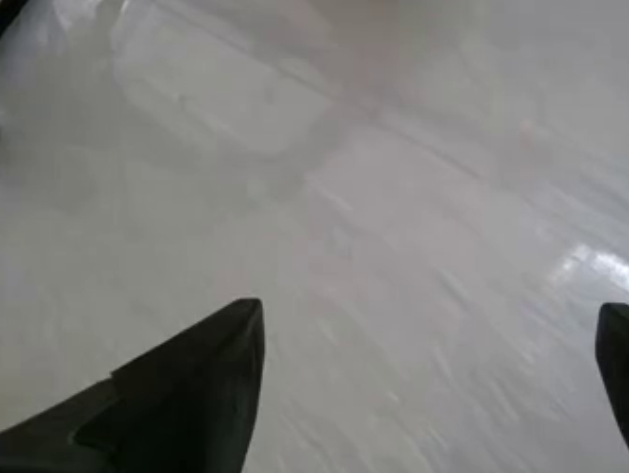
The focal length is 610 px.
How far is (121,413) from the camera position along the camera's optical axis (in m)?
0.067

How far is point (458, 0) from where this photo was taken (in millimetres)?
344

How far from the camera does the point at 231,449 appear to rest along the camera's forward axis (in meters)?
0.091

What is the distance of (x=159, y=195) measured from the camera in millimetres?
415

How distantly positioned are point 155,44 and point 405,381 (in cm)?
32.1

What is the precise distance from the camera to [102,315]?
0.408 m

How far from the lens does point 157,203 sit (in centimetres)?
41.5

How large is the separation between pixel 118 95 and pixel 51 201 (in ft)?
0.303

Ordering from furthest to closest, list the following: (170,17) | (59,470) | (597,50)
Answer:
(170,17) > (597,50) > (59,470)

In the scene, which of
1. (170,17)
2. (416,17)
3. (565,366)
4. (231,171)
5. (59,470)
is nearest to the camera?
(59,470)

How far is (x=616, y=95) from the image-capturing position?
0.924ft

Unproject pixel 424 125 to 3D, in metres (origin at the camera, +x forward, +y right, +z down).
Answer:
(0.331, 0.061, -0.061)

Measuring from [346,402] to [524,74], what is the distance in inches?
7.60

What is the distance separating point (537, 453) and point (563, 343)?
4.9 cm

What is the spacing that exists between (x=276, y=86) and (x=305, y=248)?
0.116 meters

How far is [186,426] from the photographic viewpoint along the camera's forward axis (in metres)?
0.074

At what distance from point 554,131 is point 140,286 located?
26.7 cm

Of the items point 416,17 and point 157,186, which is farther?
point 157,186

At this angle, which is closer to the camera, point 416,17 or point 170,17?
point 416,17

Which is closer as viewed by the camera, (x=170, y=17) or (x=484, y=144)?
(x=484, y=144)

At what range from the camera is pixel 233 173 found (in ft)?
1.279

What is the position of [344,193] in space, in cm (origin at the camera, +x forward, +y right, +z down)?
(34.3, 1.8, -2.4)

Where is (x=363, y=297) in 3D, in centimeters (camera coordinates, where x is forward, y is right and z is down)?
(31.8, 2.6, 3.2)
